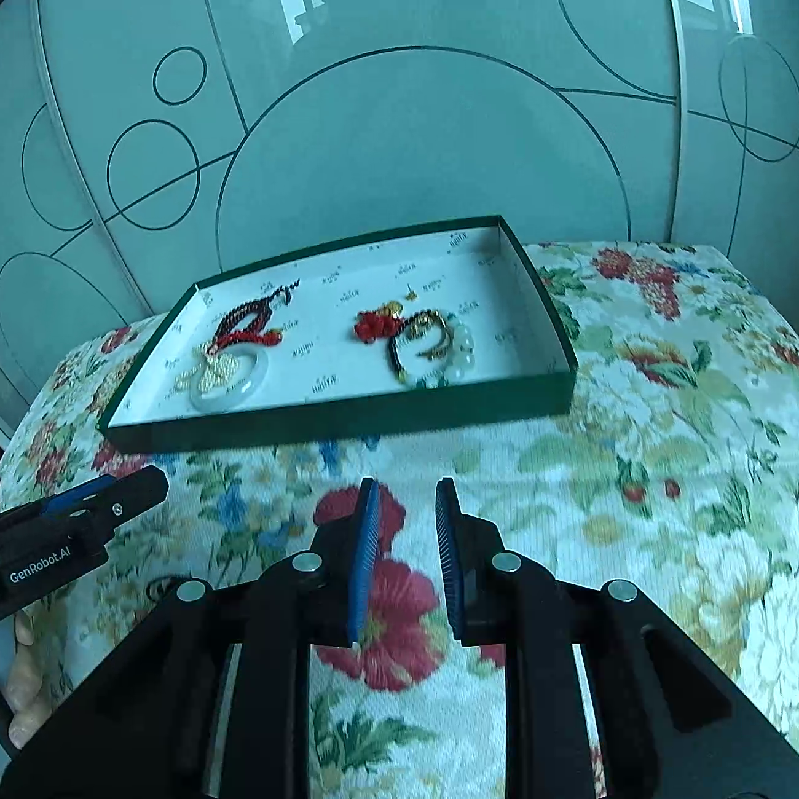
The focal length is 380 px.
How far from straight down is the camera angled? about 44°
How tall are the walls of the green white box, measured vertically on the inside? about 1.3 inches
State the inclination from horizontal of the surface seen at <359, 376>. about 1°
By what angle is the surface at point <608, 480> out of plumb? about 90°
